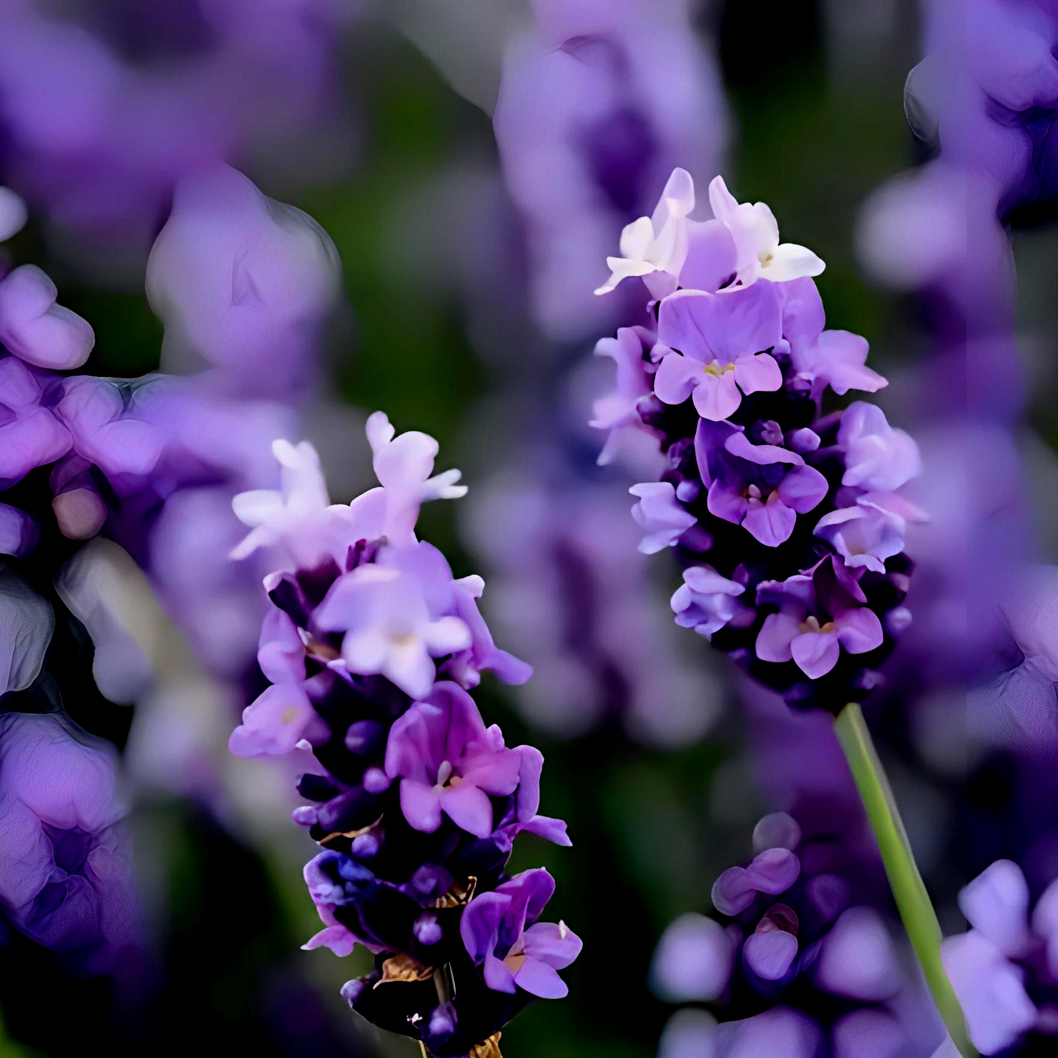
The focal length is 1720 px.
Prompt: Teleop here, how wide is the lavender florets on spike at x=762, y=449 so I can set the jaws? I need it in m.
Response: 0.019 meters

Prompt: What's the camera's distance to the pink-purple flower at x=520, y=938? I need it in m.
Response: 0.120 meters

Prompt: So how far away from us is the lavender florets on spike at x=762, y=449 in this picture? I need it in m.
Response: 0.121 meters

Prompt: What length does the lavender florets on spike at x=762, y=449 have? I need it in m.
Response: 0.040 meters

